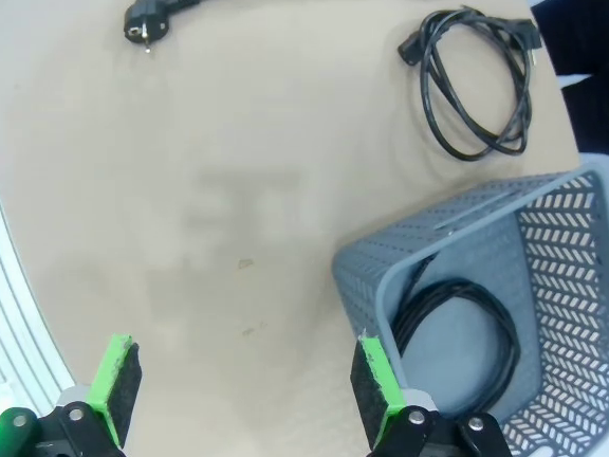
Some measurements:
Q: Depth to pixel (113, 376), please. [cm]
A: approx. 10 centimeters
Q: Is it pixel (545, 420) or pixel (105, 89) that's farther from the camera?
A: pixel (545, 420)
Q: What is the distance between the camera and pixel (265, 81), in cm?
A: approx. 30 centimeters
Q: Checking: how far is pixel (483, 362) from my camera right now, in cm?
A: approx. 37 centimeters
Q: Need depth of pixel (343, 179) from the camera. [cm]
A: approx. 32 centimeters
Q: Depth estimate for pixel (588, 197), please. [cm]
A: approx. 26 centimeters
